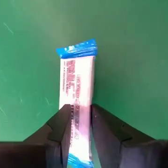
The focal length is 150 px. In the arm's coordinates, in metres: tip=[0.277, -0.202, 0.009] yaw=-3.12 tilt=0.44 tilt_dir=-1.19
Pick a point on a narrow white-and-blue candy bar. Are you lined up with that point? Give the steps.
Narrow white-and-blue candy bar: pixel (77, 88)
Going straight down, the gripper lands at: (82, 111)
Offset right in the picture ≈ -0.004 m
Offset up in the picture ≈ 0.016 m
Picture right, in the arm's axes = (cos(yaw), sin(yaw)) = (cos(-3.12), sin(-3.12)) = (-1.000, -0.022)
Picture up, in the arm's axes = (-sin(yaw), cos(yaw)) = (0.022, -1.000)
Move = offset right · picture right + offset up · picture up = -0.004 · (-1.000, -0.022) + 0.016 · (0.022, -1.000) = (0.004, -0.016) m
Target = tip + move = (0.277, -0.202) + (0.004, -0.016) = (0.281, -0.218) m
Distance to move = √(0.004² + (-0.016)²) = 0.016 m
Lined up (within 0.02 m)? 0.016 < 0.02, so yes
